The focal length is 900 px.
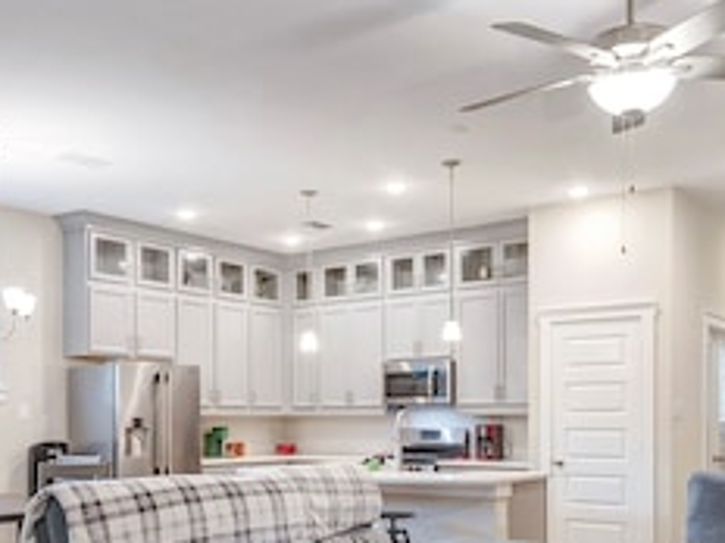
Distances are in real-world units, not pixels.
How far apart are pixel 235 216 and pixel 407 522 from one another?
3.03 m

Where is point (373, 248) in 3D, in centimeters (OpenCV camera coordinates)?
(8, -18, 854)

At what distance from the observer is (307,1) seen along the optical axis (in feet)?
12.4

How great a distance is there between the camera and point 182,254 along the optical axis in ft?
26.1

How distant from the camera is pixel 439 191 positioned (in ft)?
22.4

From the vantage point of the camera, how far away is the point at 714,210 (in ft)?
24.9

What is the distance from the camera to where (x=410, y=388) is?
311 inches

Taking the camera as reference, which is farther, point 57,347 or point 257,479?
point 57,347

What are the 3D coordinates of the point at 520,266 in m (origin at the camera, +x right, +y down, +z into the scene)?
(1.31, 0.00, 7.75)

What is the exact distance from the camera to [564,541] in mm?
6918

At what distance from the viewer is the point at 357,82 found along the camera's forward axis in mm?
4661

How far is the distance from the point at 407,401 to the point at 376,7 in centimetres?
463

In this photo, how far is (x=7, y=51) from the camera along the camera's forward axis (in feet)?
13.7

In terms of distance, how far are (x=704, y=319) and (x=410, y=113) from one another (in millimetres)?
3484

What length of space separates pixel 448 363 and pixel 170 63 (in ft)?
13.9

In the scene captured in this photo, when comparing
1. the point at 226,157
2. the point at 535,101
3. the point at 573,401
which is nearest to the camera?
the point at 535,101

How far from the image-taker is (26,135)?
532cm

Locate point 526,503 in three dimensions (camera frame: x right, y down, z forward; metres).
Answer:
(1.14, 1.63, 6.15)

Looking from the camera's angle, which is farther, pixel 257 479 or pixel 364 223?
pixel 364 223

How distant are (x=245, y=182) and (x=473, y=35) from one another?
268 centimetres

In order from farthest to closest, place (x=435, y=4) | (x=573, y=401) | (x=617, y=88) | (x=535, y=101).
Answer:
1. (x=573, y=401)
2. (x=535, y=101)
3. (x=435, y=4)
4. (x=617, y=88)

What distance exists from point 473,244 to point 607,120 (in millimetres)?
2833

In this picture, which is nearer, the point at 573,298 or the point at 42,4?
the point at 42,4
